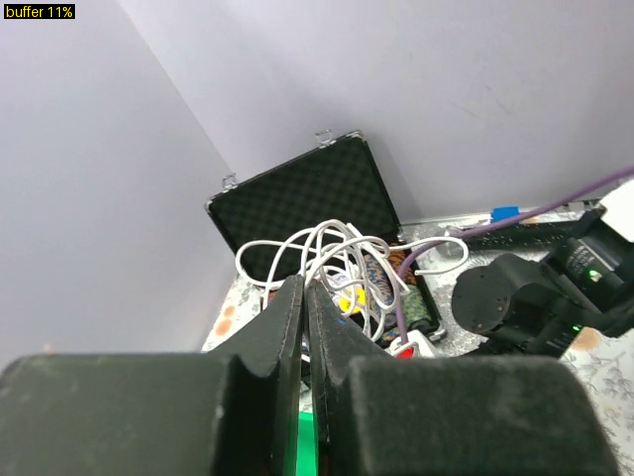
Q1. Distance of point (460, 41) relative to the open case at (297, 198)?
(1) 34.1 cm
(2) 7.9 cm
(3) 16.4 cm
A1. 1

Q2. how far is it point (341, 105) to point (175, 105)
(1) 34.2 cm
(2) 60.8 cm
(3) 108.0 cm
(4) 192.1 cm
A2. 1

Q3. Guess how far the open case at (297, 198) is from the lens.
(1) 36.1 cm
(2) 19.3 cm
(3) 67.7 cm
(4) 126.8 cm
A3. 3

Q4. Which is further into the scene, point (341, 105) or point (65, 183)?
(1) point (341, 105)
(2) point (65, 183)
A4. 1

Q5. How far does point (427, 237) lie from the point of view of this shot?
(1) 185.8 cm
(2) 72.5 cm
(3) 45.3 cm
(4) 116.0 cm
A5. 2

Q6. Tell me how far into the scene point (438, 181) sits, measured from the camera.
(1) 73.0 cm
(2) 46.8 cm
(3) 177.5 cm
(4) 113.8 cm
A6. 1

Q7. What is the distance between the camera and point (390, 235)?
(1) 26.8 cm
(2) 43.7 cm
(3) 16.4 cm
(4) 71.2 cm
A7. 4

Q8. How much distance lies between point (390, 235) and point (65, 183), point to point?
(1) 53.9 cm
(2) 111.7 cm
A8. 1

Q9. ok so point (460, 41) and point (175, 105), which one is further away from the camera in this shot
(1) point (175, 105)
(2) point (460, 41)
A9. 1

